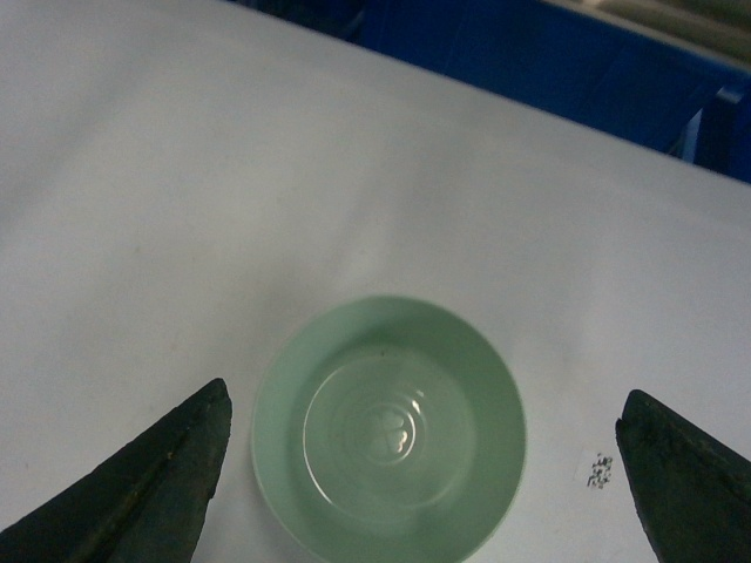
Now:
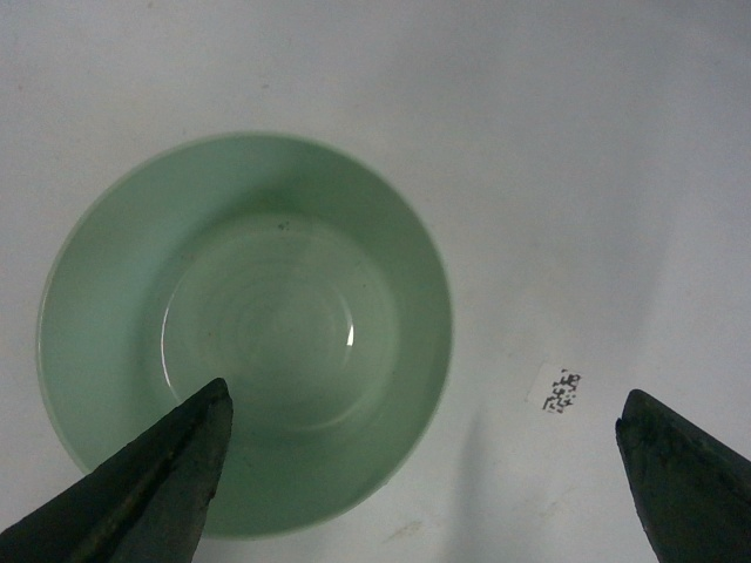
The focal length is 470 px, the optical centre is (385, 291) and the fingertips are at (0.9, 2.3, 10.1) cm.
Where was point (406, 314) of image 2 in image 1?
[481, 411]
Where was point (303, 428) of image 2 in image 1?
[411, 506]
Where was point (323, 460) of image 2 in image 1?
[430, 531]
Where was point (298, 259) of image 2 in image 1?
[395, 376]
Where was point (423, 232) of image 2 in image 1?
[487, 345]
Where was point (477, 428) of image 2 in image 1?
[542, 503]
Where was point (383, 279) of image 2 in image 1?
[459, 385]
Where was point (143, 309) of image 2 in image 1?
[291, 417]
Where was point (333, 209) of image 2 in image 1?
[421, 339]
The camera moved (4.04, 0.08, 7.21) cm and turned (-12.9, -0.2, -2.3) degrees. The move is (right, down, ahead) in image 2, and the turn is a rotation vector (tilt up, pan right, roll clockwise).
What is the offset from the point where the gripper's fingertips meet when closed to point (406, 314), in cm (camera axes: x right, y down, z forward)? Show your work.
Same point in image 1: (481, 411)
Lens distortion: small
Corrected for the turn = (481, 411) rotated by (12.9, 0.2, 2.3) degrees = (477, 306)
Shift in x = 477 − 406 = 71 px
Pixels from centre = 477 − 385 = 92 px
Depth = (focal length × move right − pixels from centre × move ahead) / shift = (470 × 4.04 − 92 × 7.21) / 71 = (1898.8 − 663.32) / 71 = 1235.48 / 71 = 17.4 cm
Right of the camera = (x − centre x) × depth / focal length = (406 − 385) × 17.4 / 470 = 0.8 cm
Down from the camera = (y − centre y) × depth / focal length = (314 − 291) × 17.4 / 470 = 0.9 cm
Offset = (right, down, depth) − fingertips = (0.8, 0.9, 17.4) − (0.9, 2.3, 10.1) = (-0.1, -1.4, 7.3) cm
If I closed now, would that point be between the fingertips? no
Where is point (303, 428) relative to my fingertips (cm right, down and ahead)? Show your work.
Same point in image 1: (411, 506)
Lens distortion: small
Corrected for the turn = (411, 506) rotated by (12.9, 0.2, 2.3) degrees = (405, 389)
Shift in x = 405 − 303 = 102 px
Pixels from centre = 405 − 385 = 20 px
Depth = (focal length × move right − pixels from centre × move ahead) / shift = (470 × 4.04 − 20 × 7.21) / 102 = (1898.8 − 144.2) / 102 = 1754.6 / 102 = 17.2 cm
Right of the camera = (x − centre x) × depth / focal length = (303 − 385) × 17.2 / 470 = -3.0 cm
Down from the camera = (y − centre y) × depth / focal length = (428 − 291) × 17.2 / 470 = 5.0 cm
Offset = (right, down, depth) − fingertips = (-3.0, 5.0, 17.2) − (0.9, 2.3, 10.1) = (-3.9, 2.7, 7.1) cm
If I closed now, would that point be between the fingertips? no
